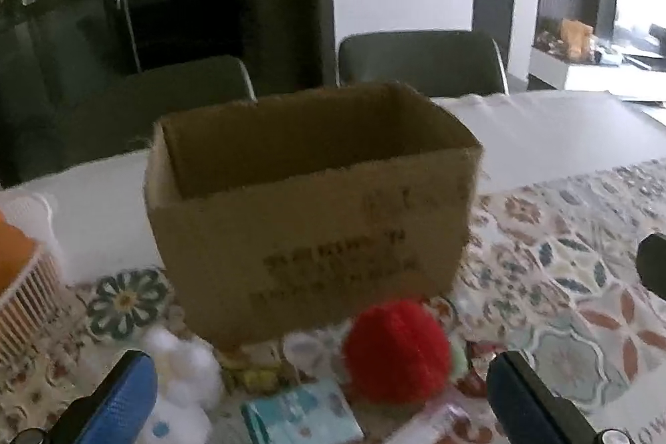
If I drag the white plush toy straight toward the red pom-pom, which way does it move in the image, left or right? right
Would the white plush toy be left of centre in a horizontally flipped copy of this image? no
